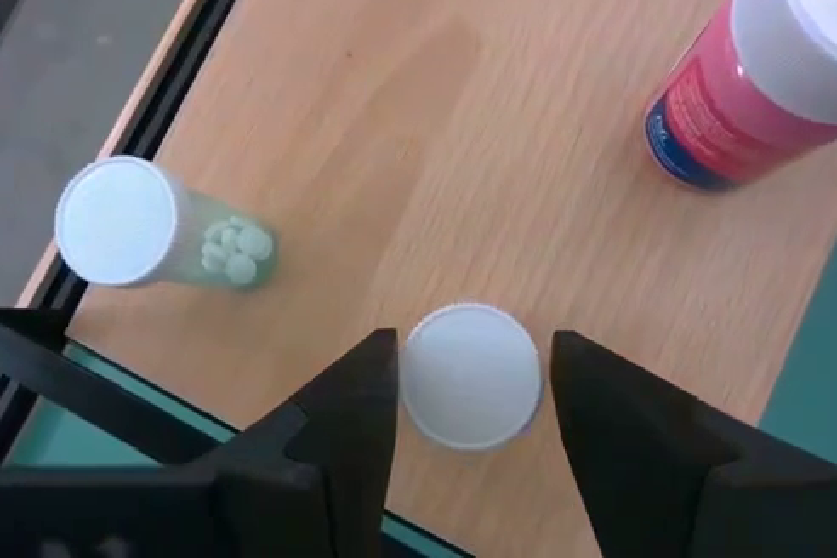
The distance from the gripper fingertips to the white-capped bottle located at x=470, y=376 is what (inches)? Around 0.5 in
Robot, is the whitish bottle located at x=150, y=237 under 3.9 in from your finger tips? Yes
